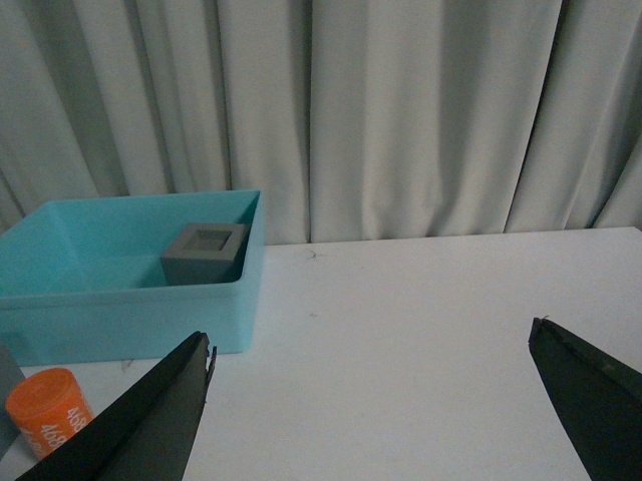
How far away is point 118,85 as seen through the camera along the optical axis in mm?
496

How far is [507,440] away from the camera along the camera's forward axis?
356 mm

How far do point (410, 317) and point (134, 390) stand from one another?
0.450 metres

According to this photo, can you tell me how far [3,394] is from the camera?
1.134 feet

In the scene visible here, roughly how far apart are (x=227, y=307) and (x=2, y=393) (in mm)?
204

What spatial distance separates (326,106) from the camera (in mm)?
514

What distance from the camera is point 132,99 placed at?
51.1 cm

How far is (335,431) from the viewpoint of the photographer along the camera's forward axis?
1.208ft

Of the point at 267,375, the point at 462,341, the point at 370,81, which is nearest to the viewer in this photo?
the point at 267,375

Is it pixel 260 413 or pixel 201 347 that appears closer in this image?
pixel 201 347

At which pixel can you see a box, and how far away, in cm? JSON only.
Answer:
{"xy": [206, 252], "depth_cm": 47.9}

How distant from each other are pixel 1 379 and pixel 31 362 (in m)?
0.097

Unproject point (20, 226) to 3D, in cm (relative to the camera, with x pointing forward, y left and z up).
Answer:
(51.6, 39.2, 2.4)

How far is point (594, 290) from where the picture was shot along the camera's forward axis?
53.4cm

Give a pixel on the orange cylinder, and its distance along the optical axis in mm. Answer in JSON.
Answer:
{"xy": [45, 411], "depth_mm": 299}

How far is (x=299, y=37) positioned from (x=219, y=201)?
0.247 metres

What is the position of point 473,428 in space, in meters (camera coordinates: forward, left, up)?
(0.367, -0.141, -0.170)

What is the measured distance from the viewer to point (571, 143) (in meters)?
0.567

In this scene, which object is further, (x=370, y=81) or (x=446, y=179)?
(x=446, y=179)
